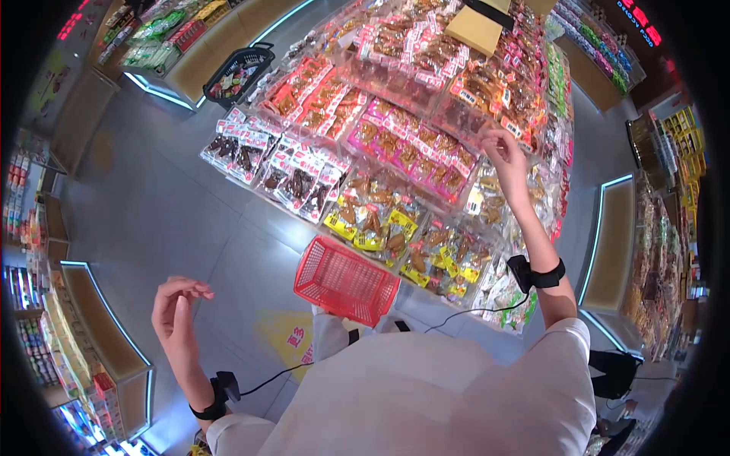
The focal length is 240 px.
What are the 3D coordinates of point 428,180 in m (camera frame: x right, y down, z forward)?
(0.183, -0.129, 0.588)

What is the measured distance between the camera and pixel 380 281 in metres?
1.378

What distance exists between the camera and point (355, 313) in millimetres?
1181

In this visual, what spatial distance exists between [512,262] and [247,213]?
56.98 inches

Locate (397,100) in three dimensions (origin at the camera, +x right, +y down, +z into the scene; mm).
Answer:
(101, -338, 544)

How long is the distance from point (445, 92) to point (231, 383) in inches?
28.15

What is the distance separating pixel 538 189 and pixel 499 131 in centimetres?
44.8

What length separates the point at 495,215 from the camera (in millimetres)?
564

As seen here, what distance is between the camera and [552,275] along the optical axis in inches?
10.19

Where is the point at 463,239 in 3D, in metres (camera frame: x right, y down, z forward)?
(0.330, 0.031, 0.687)

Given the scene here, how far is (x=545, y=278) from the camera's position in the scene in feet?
0.890

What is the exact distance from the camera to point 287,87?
612mm

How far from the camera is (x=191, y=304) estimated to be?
0.227 metres

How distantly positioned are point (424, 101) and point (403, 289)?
1.115m

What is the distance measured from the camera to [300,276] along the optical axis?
113.9cm

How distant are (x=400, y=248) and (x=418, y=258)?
0.212ft

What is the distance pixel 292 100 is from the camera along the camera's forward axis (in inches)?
23.34
